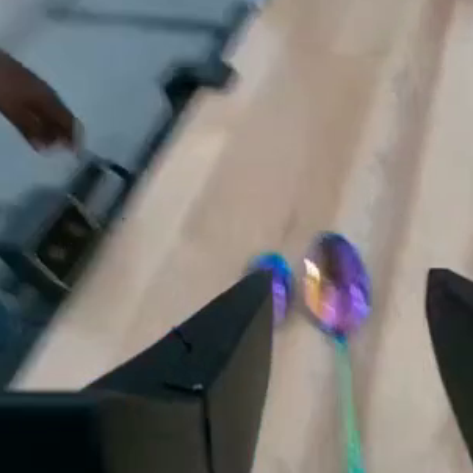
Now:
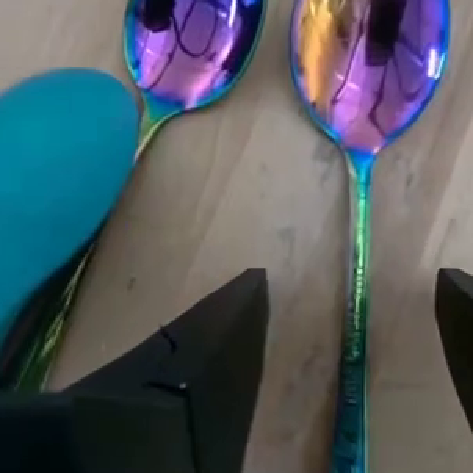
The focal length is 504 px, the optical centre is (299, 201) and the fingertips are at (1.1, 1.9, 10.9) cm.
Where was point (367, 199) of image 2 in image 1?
[346, 353]
